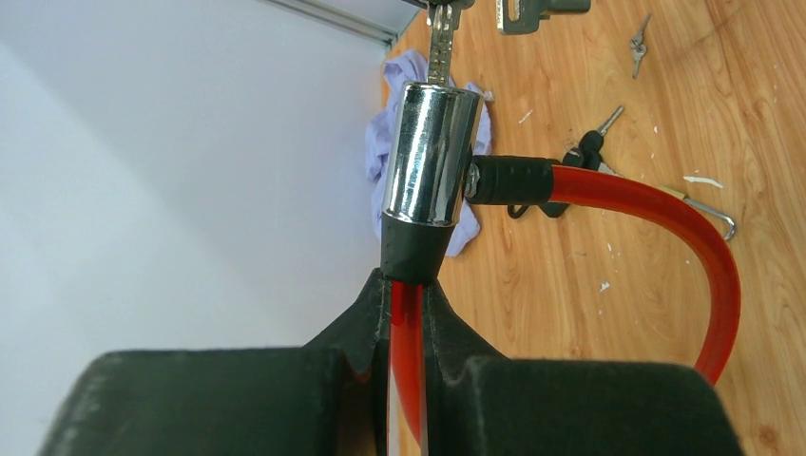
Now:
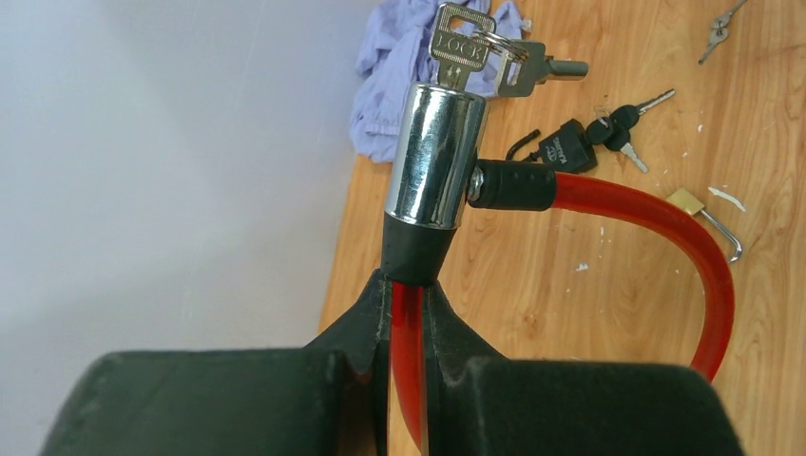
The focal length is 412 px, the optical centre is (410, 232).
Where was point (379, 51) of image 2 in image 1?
[381, 157]
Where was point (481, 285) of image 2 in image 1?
[524, 332]
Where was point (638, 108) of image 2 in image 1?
[599, 131]
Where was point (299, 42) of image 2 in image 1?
[314, 172]
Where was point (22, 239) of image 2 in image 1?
hidden
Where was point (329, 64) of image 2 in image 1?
[343, 181]
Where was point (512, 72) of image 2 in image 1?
moved
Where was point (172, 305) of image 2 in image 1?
hidden
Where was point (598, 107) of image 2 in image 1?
[567, 141]
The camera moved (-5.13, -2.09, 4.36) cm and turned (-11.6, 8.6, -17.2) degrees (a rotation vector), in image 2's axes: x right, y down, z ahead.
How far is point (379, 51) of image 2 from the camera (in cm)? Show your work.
In image 1: (381, 157)
Lens distortion: small
Corrected for the turn = (381, 157) rotated by (11.6, -8.6, 17.2) degrees = (353, 50)
Disparity in x = 353 - 379 = -26 px
Pixels from centre = 353 - 410 = -57 px
Depth = (focal length * move right - pixels from centre * move ahead) / disparity = (412 * (-5.13) - (-57) * 4.36) / (-26) = (-2113.56 - (-248.52)) / (-26) = -1865.04 / (-26) = 71.7 cm
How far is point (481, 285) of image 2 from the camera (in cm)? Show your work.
In image 1: (524, 332)
Lens distortion: small
Corrected for the turn = (524, 332) rotated by (11.6, -8.6, 17.2) degrees = (437, 265)
Disparity in x = 437 - 481 = -44 px
Pixels from centre = 437 - 410 = 27 px
Depth = (focal length * move right - pixels from centre * move ahead) / disparity = (412 * (-5.13) - 27 * 4.36) / (-44) = (-2113.56 - 117.72) / (-44) = -2231.28 / (-44) = 50.7 cm
